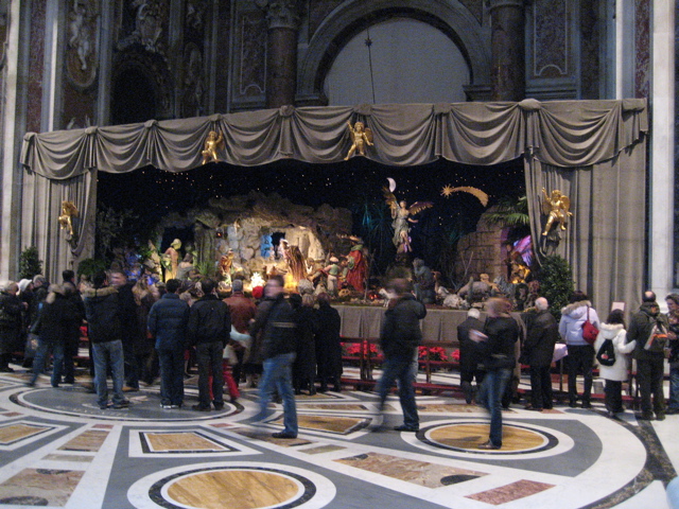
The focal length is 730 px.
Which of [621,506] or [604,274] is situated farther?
[604,274]

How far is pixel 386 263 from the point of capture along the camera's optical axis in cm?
1636

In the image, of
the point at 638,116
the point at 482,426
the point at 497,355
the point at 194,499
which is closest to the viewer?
the point at 194,499

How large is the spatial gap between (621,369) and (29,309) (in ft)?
27.8

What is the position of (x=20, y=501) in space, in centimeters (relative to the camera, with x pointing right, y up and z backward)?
(-210, -162, -481)

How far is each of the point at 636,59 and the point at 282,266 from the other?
8222 mm

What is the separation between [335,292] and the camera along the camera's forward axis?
50.4 ft

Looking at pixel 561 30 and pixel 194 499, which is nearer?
pixel 194 499

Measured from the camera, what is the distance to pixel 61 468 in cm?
560

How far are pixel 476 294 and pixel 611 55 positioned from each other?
22.8ft

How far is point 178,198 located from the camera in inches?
686

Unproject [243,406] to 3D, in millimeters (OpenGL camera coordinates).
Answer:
(-1096, -1738, -8344)

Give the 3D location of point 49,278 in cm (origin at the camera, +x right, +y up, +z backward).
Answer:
(-622, -51, -1567)

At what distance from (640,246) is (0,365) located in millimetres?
9770

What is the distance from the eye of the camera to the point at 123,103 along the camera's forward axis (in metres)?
18.8

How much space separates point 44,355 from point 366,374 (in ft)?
14.3

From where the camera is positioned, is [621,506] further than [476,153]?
No

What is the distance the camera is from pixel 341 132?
1320 centimetres

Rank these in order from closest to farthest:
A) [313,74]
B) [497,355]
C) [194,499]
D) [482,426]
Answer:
[194,499], [497,355], [482,426], [313,74]

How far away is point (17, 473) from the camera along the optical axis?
5.43 meters

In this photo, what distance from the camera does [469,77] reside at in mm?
19094

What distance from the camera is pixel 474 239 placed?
51.1 feet

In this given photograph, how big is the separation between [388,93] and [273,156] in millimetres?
6824
